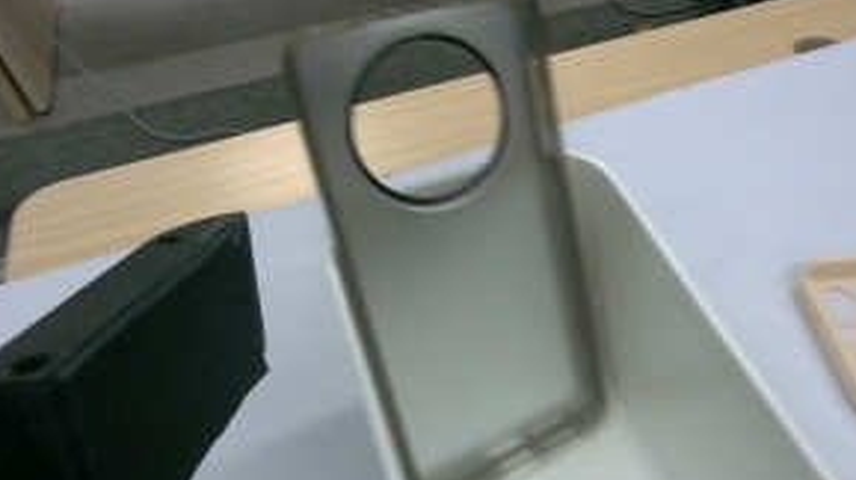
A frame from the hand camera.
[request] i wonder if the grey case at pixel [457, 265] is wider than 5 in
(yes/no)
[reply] no
